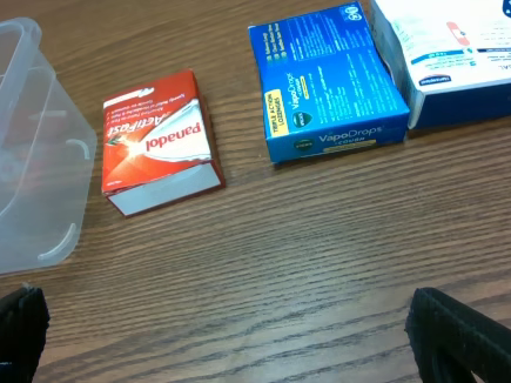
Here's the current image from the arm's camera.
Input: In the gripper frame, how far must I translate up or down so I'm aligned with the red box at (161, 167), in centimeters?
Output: Down by 2.2cm.
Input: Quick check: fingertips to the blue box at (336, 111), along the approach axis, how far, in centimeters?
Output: 14.1cm.
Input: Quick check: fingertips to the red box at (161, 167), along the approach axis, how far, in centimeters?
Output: 13.7cm.
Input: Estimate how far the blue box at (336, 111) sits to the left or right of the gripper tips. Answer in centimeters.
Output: Right by 6.4cm.
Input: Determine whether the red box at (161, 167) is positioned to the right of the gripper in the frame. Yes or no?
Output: No.
